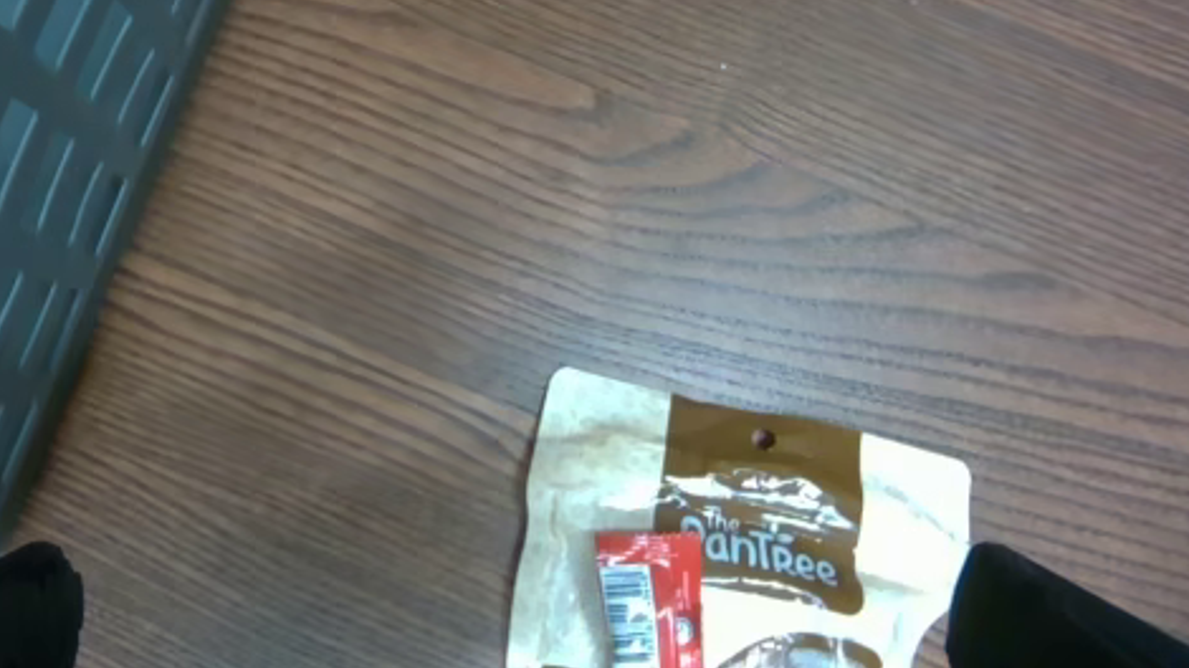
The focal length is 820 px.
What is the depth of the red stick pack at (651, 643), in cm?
25.7
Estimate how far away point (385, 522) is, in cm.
28.9
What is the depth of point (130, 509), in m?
0.29
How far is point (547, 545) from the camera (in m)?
0.28
